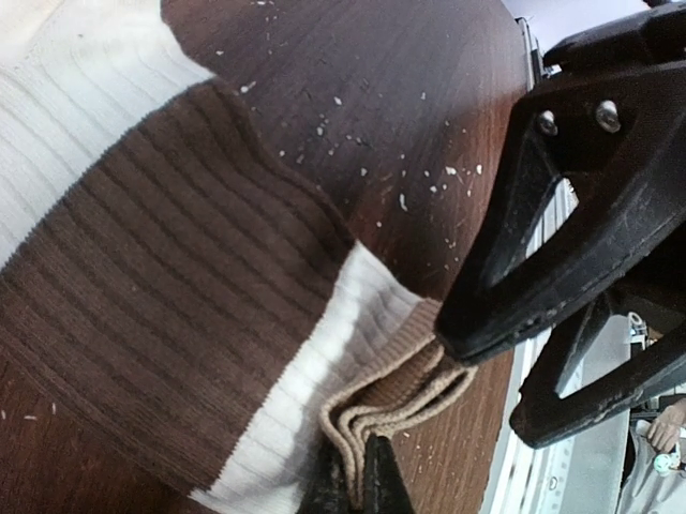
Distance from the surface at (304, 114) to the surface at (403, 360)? approx. 8.4 cm
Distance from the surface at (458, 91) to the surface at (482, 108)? approx. 3.0 cm
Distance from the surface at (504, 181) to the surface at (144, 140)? approx. 9.1 cm
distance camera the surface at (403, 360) approx. 9.6 cm
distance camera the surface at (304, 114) approx. 11.2 cm
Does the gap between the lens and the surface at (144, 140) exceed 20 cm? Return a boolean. false
